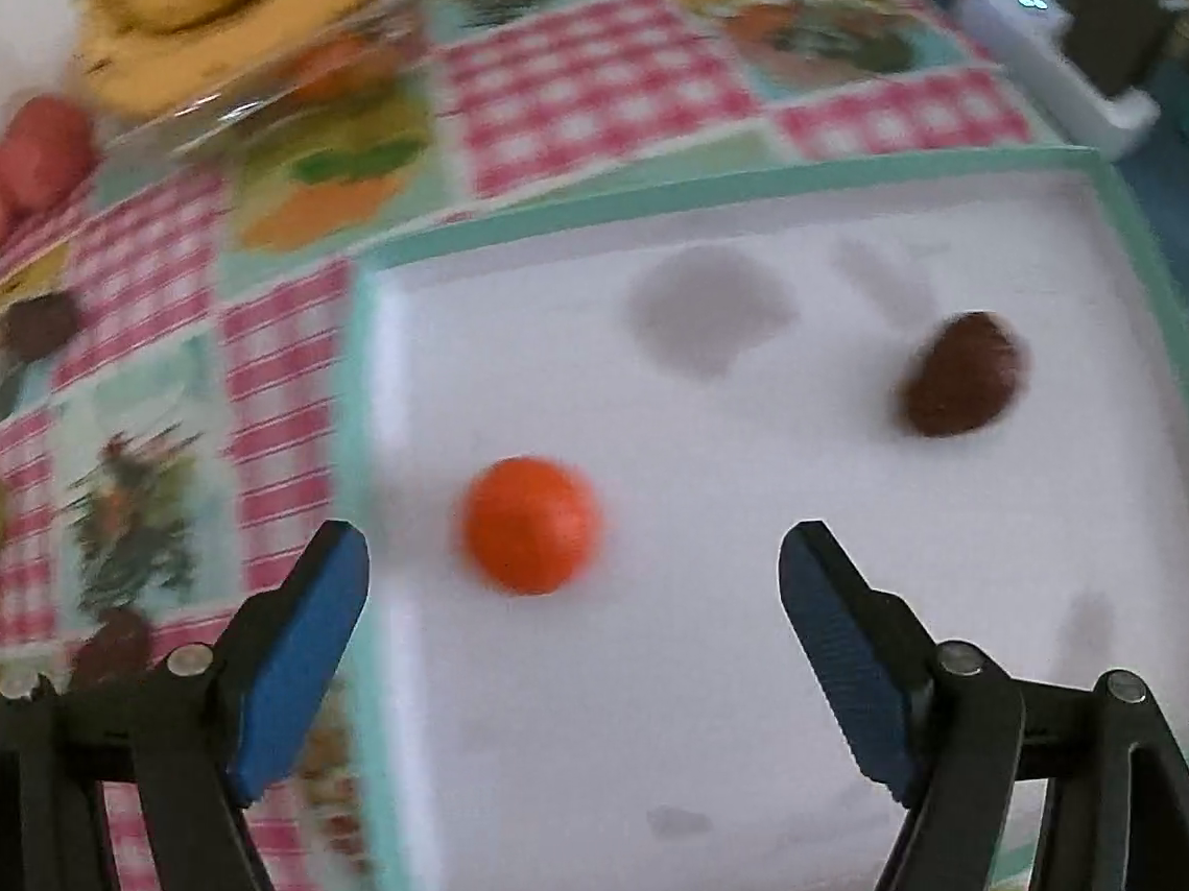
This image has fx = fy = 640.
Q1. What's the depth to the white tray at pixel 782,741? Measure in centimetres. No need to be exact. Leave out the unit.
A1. 16

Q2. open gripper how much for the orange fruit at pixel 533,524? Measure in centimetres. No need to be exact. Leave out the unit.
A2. 4

